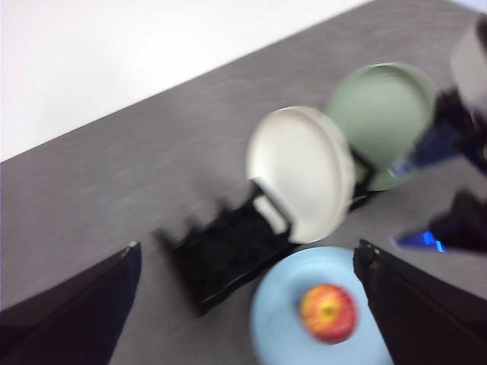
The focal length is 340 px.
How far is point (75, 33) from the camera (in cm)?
67.2
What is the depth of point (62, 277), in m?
0.57
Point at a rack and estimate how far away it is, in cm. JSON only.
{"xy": [228, 255], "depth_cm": 54.0}
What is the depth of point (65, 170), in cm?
72.0
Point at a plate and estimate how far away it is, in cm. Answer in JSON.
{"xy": [278, 324], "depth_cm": 48.6}
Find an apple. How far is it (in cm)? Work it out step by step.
Location: (329, 313)
Endpoints: (308, 329), (349, 296)
Apparent size = √((349 − 308)² + (329 − 296)²) = 53 px
Real size ≈ 6.7 cm
Depth = focal length × real size ÷ apparent size = 340 × 6.7 ÷ 53 = 43.0 cm
